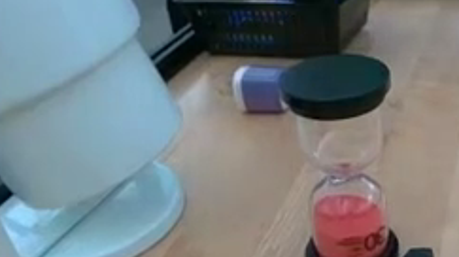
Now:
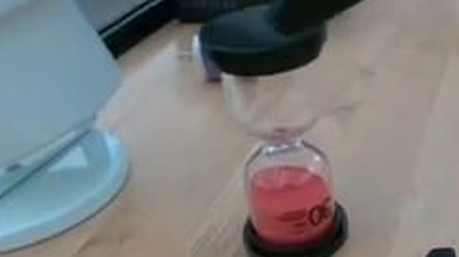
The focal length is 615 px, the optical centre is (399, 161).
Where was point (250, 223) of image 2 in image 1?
[313, 248]
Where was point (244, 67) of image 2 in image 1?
[322, 112]
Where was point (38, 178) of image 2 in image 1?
[104, 209]
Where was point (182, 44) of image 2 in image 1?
[216, 77]
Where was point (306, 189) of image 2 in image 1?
[366, 217]
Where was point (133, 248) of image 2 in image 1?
out of view
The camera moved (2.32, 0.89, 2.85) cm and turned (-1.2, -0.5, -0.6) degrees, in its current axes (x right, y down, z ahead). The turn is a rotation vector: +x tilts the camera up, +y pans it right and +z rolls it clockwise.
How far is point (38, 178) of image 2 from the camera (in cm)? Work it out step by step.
In image 1: (104, 209)
Lens distortion: small
With the camera's turn undone = (104, 209) rotated by (1.2, 0.5, 0.6) degrees = (111, 193)
Disparity in x = 111 - 38 = 73 px
Pixels from centre = 111 - 399 = -288 px
Depth = (focal length × move right - pixels from centre × move ahead) / disparity = (615 × 2.32 - (-288) × 2.85) / 73 = (1426.8 - (-820.8)) / 73 = 2247.6 / 73 = 30.8 cm
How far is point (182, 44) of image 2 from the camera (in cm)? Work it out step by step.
In image 1: (216, 77)
Lens distortion: small
With the camera's turn undone = (216, 77) rotated by (1.2, 0.5, 0.6) degrees = (222, 62)
Disparity in x = 222 - 182 = 40 px
Pixels from centre = 222 - 399 = -177 px
Depth = (focal length × move right - pixels from centre × move ahead) / disparity = (615 × 2.32 - (-177) × 2.85) / 40 = (1426.8 - (-504.45)) / 40 = 1931.25 / 40 = 48.3 cm
